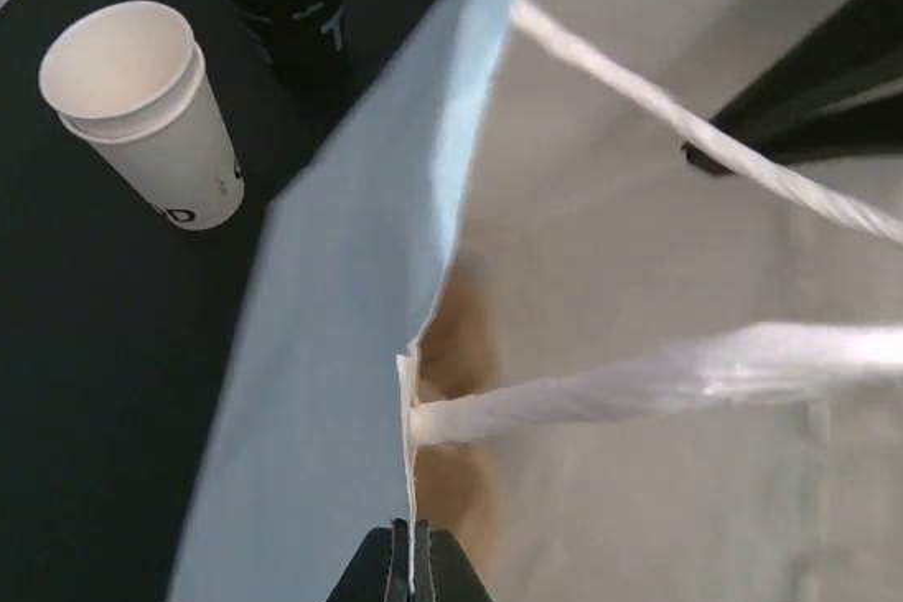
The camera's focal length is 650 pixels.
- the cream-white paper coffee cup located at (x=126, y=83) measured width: 7 cm.
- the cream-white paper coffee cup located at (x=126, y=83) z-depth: 39 cm.
